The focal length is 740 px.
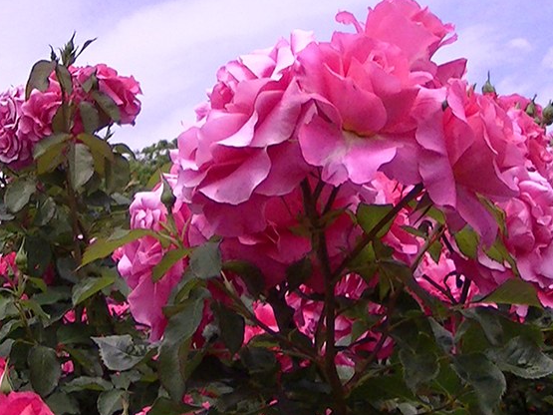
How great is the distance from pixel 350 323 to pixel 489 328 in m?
0.34

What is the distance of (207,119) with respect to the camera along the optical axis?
745 millimetres

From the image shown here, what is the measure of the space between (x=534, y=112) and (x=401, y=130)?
6.82 ft

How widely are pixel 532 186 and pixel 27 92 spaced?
4.05ft

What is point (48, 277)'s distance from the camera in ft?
6.86

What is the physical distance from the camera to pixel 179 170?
0.78 metres

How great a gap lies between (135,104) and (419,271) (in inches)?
49.0

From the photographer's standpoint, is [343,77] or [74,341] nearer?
[343,77]

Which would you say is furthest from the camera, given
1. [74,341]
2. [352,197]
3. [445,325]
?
[74,341]

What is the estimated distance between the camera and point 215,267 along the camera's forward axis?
74 centimetres

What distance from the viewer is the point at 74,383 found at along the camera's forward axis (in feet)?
4.77

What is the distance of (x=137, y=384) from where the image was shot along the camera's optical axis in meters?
1.22

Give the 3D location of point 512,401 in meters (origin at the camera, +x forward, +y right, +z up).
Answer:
(2.12, 0.67, -0.55)

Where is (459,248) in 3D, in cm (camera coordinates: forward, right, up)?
(94, 23, -5)

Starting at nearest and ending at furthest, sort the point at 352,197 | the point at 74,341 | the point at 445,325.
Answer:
the point at 352,197 → the point at 445,325 → the point at 74,341

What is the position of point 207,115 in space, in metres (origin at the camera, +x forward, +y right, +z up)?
(0.76, -0.07, 0.09)

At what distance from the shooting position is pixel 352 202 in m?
0.84

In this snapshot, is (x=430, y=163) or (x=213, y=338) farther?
(x=213, y=338)

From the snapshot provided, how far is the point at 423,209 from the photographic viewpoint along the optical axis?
2.85 ft

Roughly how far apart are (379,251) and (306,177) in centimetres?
14

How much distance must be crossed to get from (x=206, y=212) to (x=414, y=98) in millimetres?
237

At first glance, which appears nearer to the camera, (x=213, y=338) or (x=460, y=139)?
(x=460, y=139)

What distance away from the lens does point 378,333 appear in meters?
1.03
